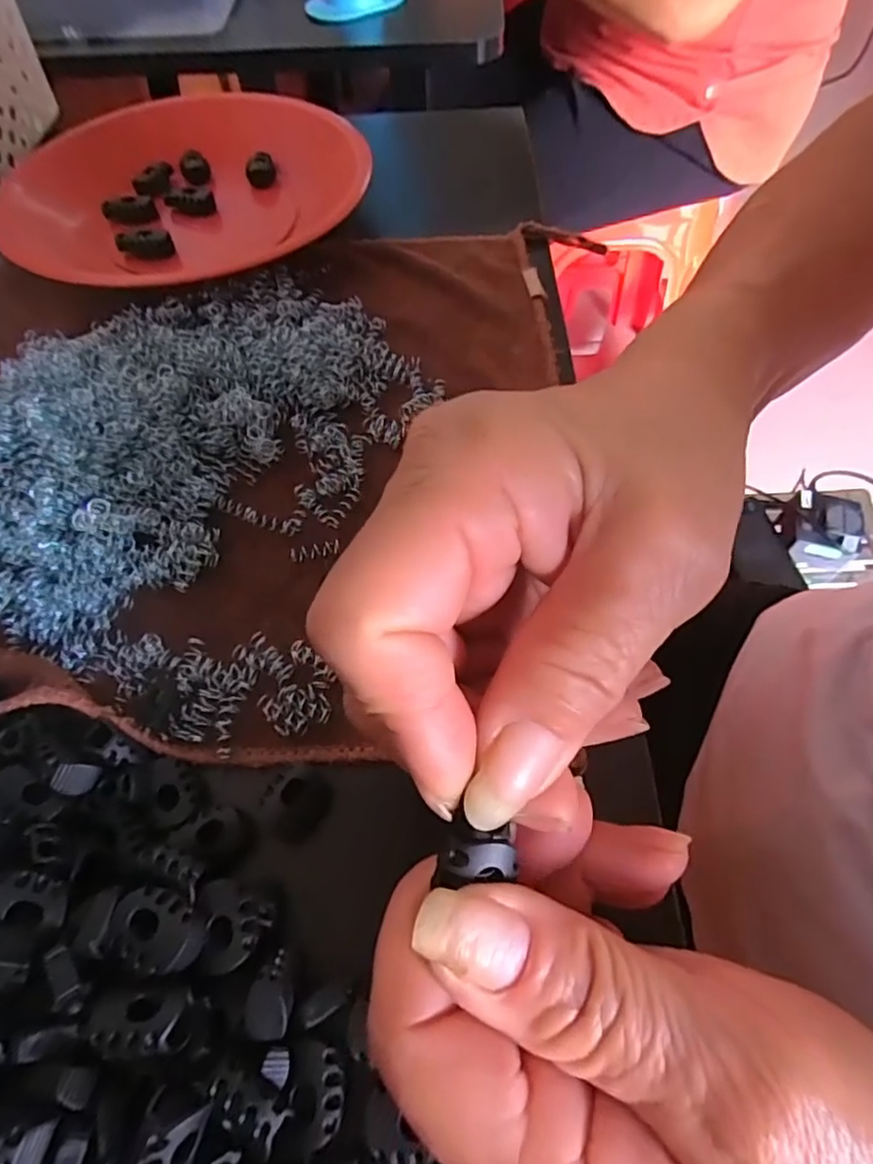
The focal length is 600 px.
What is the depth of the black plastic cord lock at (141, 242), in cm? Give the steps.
Opposite edges: (116, 247), (173, 243)
Real size ≈ 3.1 cm
Apparent size = √((173 − 116)² + (247 − 243)²) = 57 px
Distance from the camera = focal length × real size / apparent size = 600 × 3.1 / 57 = 32.6 cm
